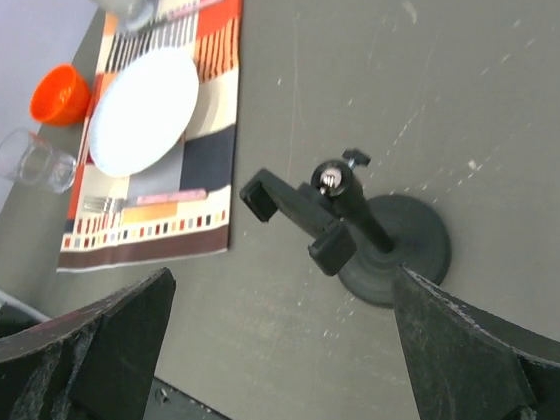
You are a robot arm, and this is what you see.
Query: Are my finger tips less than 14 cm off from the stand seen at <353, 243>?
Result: Yep.
